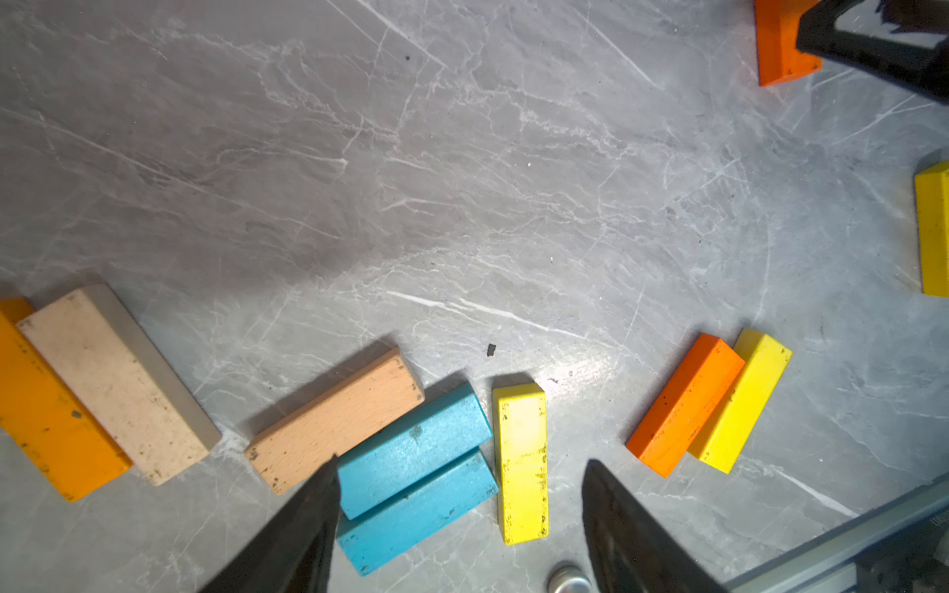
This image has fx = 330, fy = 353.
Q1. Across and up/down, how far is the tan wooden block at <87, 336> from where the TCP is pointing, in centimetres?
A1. Roughly 16.6 cm to the left and 0.6 cm up.

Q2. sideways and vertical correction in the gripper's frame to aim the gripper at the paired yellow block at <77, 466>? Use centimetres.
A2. In the gripper's own frame, pointing the fingers straight at the paired yellow block at <77, 466> calls for a shift of 17.7 cm to the left and 4.7 cm down.

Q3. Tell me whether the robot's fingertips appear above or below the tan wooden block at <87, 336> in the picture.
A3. The robot's fingertips appear below the tan wooden block at <87, 336> in the picture.

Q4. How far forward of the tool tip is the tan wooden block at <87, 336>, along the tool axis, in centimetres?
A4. About 5.9 cm.

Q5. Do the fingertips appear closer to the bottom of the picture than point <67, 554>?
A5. No.

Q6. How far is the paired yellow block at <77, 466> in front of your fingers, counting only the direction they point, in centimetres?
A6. 3.9 cm forward.

